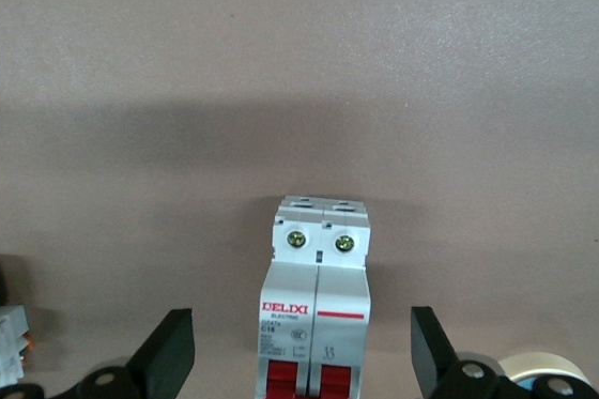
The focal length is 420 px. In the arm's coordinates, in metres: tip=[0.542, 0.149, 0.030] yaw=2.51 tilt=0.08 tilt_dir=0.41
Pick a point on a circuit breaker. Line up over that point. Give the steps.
Circuit breaker: at (316, 316)
Going straight down, the gripper lands at: (301, 319)
Offset right in the image ≈ 0.008 m
Offset up in the image ≈ 0.015 m
Image right, in the arm's axes = (cos(yaw), sin(yaw)) = (cos(2.51), sin(2.51)) = (-0.807, 0.590)
Image up, in the arm's axes = (-sin(yaw), cos(yaw)) = (-0.590, -0.807)
Move = offset right × image right + offset up × image up = 0.008 × (-0.807, 0.590) + 0.015 × (-0.590, -0.807) = (-0.015, -0.007) m
Target = tip + move = (0.542, 0.149) + (-0.015, -0.007) = (0.527, 0.142) m
Length of the move = √((-0.015)² + (-0.007)²) = 0.017 m
Lined up before moving (within 0.02 m)? 0.017 < 0.02, so yes
